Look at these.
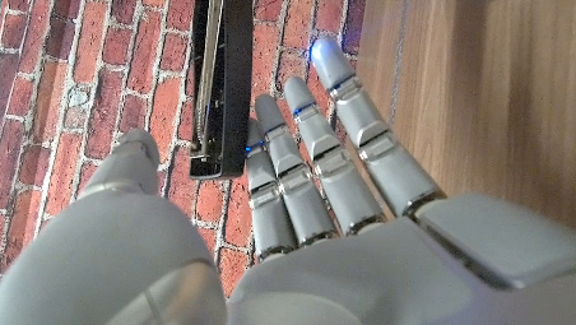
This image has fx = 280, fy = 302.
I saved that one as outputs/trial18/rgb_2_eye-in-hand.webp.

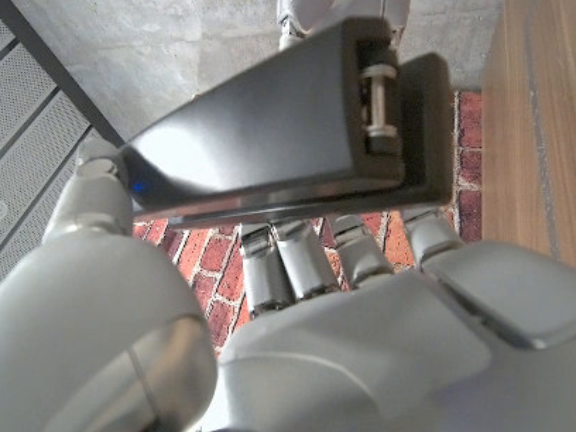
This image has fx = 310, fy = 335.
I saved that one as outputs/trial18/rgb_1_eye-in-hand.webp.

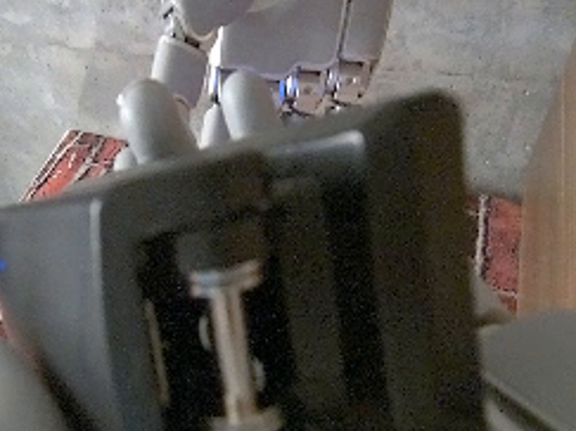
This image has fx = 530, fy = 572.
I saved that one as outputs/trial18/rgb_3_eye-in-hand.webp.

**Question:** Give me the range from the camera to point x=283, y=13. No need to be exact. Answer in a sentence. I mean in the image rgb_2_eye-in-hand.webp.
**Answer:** It's about 65 cm away.

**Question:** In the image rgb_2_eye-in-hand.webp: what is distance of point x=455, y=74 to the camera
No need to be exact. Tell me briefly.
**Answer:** About 23 cm.

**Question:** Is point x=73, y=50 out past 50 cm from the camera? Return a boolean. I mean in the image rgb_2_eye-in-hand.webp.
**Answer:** True

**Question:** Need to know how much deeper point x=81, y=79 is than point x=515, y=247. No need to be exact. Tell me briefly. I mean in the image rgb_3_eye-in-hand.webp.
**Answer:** Estimated 20 cm.

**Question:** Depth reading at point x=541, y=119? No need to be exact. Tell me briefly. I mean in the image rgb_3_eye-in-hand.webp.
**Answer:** 95 cm, roughly.

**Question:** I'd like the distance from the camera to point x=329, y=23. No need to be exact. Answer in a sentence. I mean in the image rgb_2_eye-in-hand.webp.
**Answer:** I'd say 65 cm.

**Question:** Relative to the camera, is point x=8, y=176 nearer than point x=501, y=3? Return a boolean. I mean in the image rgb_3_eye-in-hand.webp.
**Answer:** False

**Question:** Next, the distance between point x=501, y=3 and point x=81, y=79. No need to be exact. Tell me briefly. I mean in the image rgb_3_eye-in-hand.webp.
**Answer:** Somewhere around 76 cm.

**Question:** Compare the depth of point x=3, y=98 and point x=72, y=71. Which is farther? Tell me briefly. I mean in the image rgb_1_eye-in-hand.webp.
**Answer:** Farther: point x=72, y=71

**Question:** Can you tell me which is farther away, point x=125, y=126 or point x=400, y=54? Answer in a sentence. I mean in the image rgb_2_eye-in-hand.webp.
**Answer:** Point x=125, y=126 lies farther out.

